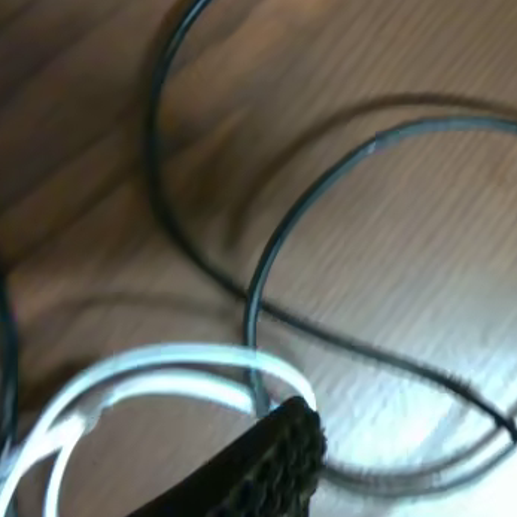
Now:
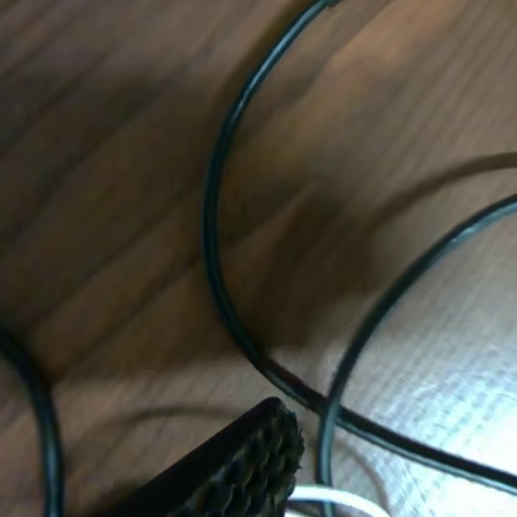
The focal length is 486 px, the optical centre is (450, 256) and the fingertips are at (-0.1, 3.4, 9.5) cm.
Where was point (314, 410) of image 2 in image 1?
[242, 302]
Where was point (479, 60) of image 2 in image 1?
[385, 14]
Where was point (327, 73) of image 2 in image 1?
[251, 19]
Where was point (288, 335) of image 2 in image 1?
[219, 238]
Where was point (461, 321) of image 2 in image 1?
[367, 232]
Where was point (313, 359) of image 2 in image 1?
[242, 260]
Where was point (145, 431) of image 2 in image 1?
[93, 314]
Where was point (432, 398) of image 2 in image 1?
[344, 297]
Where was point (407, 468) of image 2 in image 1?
[324, 354]
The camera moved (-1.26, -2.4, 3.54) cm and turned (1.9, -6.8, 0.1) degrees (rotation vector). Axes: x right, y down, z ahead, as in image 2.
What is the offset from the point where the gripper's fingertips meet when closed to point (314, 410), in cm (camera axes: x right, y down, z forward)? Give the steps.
Same point in image 1: (242, 302)
Lens distortion: small
Corrected for the turn = (242, 302) rotated by (-1.9, 6.8, -0.1) degrees = (307, 316)
Disparity in y = 316 - 410 = -94 px
Pixels from centre = 316 - 256 = 60 px
Depth = (focal length * move down - pixels from centre * move ahead) / disparity = (486 * (-2.4) - 60 * 3.54) / (-94) = (-1166.4 - 212.4) / (-94) = -1378.8 / (-94) = 14.7 cm
Right of the camera = (x - centre x) * depth / focal length = (314 - 450) * 14.7 / 486 = -4.1 cm
Down from the camera = (y - centre y) * depth / focal length = (410 - 256) * 14.7 / 486 = 4.7 cm
Offset = (right, down, depth) - fingertips = (-4.1, 4.7, 14.7) - (-0.1, 3.4, 9.5) = (-4.0, 1.3, 5.2) cm
Between the fingers? no
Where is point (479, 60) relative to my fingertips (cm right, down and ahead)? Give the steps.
Same point in image 1: (385, 14)
Lens distortion: small
Corrected for the turn = (385, 14) rotated by (-1.9, 6.8, -0.1) degrees = (443, 36)
Disparity in x = 443 - 479 = -36 px
Pixels from centre = 443 - 450 = -7 px
Depth = (focal length * move right - pixels from centre * move ahead) / disparity = (486 * (-1.26) - (-7) * 3.54) / (-36) = (-612.36 - (-24.78)) / (-36) = -587.58 / (-36) = 16.3 cm
Right of the camera = (x - centre x) * depth / focal length = (479 - 450) * 16.3 / 486 = 1.0 cm
Down from the camera = (y - centre y) * depth / focal length = (60 - 256) * 16.3 / 486 = -6.6 cm
Offset = (right, down, depth) - fingertips = (1.0, -6.6, 16.3) - (-0.1, 3.4, 9.5) = (1.1, -10.0, 6.8) cm
Between the fingers? no
